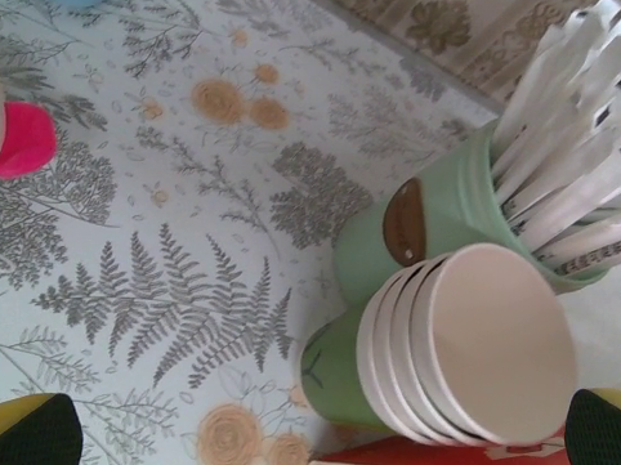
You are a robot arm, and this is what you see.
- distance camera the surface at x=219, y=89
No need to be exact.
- 39 centimetres.
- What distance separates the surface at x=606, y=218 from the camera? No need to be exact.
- 21 centimetres.
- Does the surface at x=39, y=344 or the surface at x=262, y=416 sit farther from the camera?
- The surface at x=262, y=416.
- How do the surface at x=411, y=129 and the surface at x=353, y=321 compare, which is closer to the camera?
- The surface at x=353, y=321.
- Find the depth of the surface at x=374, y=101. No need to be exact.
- 46 centimetres.
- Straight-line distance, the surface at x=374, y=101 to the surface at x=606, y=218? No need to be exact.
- 28 centimetres.
